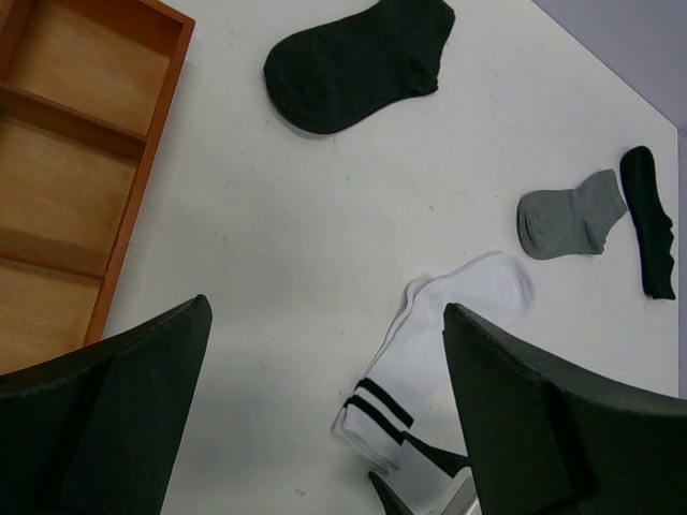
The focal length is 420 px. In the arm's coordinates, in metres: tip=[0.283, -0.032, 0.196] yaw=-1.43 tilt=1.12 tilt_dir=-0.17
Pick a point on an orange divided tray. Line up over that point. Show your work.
Orange divided tray: at (91, 67)
Spot straight below the gripper: (198, 314)
Error right in the picture: about -0.082 m
Error up in the picture: about 0.162 m
Picture right, in the arm's axes = (cos(yaw), sin(yaw)) = (cos(-1.43), sin(-1.43)) = (0.140, -0.990)
Picture up, in the arm's axes = (-sin(yaw), cos(yaw)) = (0.990, 0.140)
Move = error right * picture right + error up * picture up = -0.082 * (0.140, -0.990) + 0.162 * (0.990, 0.140) = (0.149, 0.104) m
Target = tip + move = (0.283, -0.032) + (0.149, 0.104) = (0.432, 0.072) m
Length of the move = sqrt(0.149^2 + 0.104^2) = 0.182 m
Lined up before the move (within 0.02 m)? 0.182 >= 0.02, so no
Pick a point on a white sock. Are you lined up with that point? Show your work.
White sock: at (409, 369)
Spot straight below the gripper: (198, 314)
Error right in the picture: about 0.202 m
Error up in the picture: about -0.049 m
Picture right, in the arm's axes = (cos(yaw), sin(yaw)) = (cos(-1.43), sin(-1.43)) = (0.140, -0.990)
Picture up, in the arm's axes = (-sin(yaw), cos(yaw)) = (0.990, 0.140)
Move = error right * picture right + error up * picture up = 0.202 * (0.140, -0.990) + (-0.049) * (0.990, 0.140) = (-0.020, -0.207) m
Target = tip + move = (0.283, -0.032) + (-0.020, -0.207) = (0.263, -0.239) m
Length of the move = sqrt((-0.020)^2 + (-0.207)^2) = 0.208 m
Lined up (within 0.02 m)? 0.208 >= 0.02, so no
